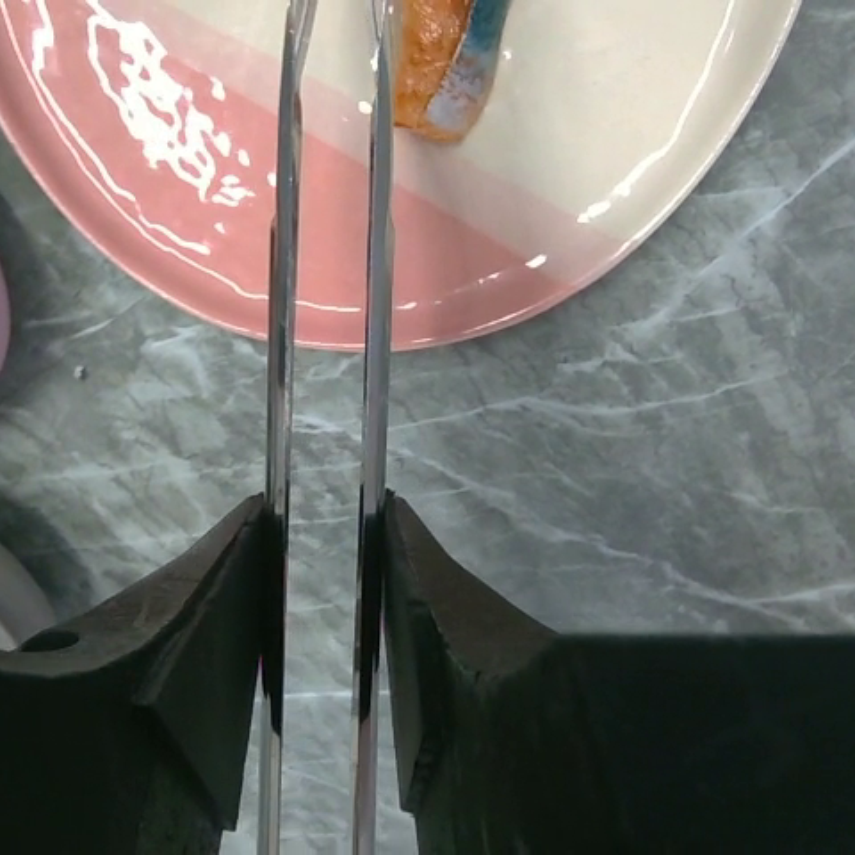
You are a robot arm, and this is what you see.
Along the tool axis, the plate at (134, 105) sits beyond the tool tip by 10.6 cm.
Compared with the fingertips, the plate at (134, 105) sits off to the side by 5.4 cm left.
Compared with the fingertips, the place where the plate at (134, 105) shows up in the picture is higher.
